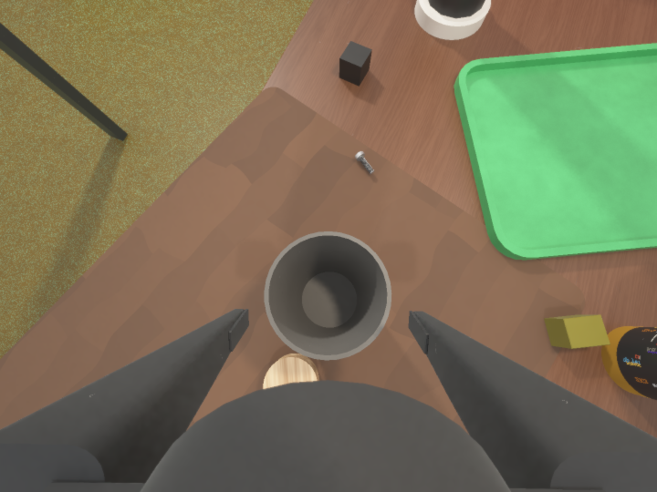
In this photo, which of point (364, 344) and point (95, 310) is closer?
point (364, 344)

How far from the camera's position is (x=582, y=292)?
28.4cm

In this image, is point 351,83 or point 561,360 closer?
point 561,360

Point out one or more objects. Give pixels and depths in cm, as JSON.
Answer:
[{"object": "bolt", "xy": [363, 160], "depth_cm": 31.3}, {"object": "cup", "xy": [328, 295], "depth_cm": 28.3}, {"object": "cylinder", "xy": [291, 371], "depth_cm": 24.8}, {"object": "block", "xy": [577, 331], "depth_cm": 25.1}, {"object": "tray", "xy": [564, 149], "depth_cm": 31.8}]

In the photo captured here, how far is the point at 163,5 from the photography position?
155.0 centimetres

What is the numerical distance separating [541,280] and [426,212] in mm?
133

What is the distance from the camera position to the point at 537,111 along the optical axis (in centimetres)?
33.0

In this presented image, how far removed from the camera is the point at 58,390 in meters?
0.270

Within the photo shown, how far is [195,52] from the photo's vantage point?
1472 millimetres

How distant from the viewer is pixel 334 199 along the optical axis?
312 mm

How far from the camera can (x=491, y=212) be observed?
0.291 metres

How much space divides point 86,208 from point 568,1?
5.533 ft

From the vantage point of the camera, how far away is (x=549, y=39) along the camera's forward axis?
35.8 centimetres

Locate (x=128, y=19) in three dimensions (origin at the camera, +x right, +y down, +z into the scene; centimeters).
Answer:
(-108.8, -123.2, 153.1)

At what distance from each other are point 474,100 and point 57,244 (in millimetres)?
1644

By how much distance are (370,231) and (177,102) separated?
1.527 meters

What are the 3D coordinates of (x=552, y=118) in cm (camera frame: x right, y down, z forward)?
(26.0, -14.8, 32.7)

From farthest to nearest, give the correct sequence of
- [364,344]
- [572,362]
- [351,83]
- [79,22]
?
[79,22] → [351,83] → [572,362] → [364,344]
